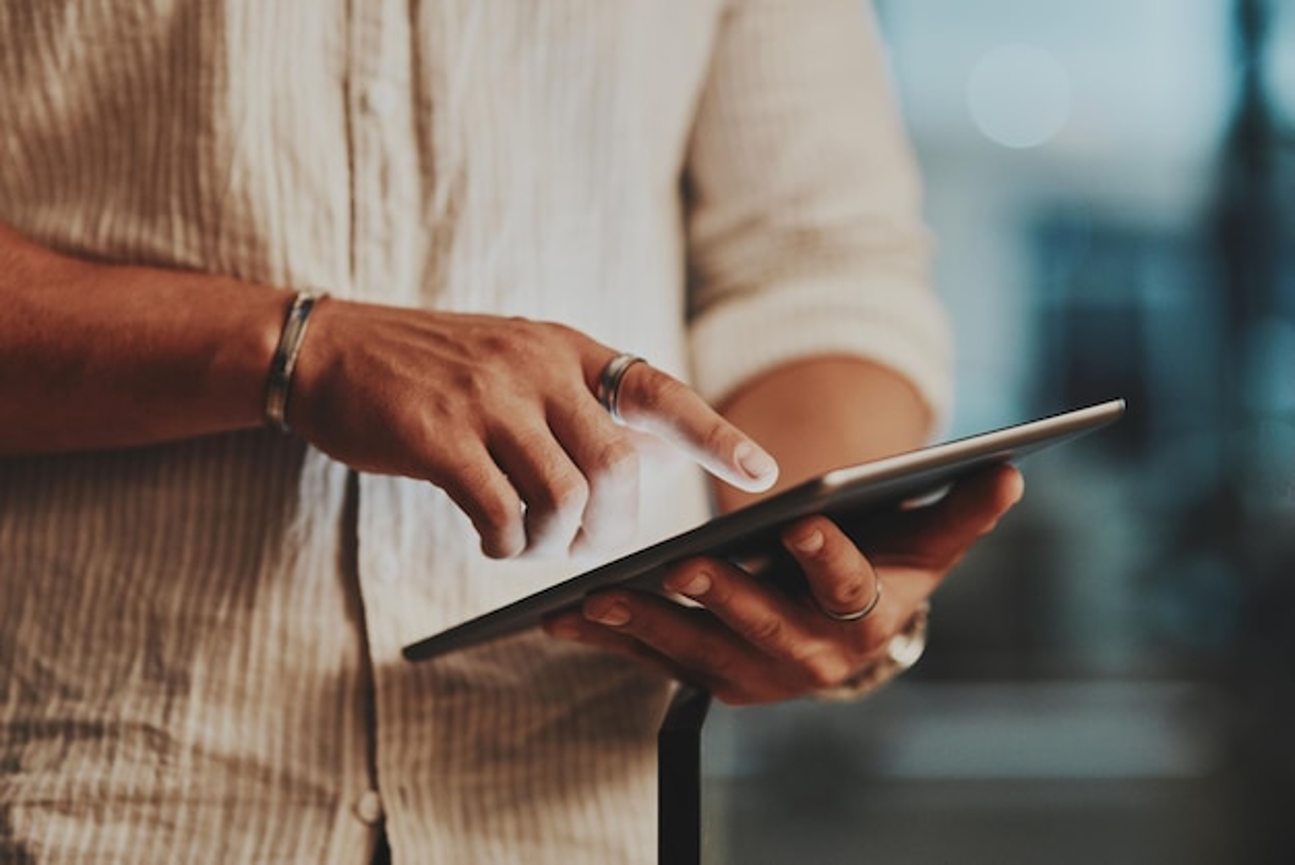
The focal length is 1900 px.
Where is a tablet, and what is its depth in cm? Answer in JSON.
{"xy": [782, 512], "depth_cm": 63.5}
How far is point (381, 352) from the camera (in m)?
0.733
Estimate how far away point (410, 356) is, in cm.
72.9
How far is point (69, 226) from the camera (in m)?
0.842
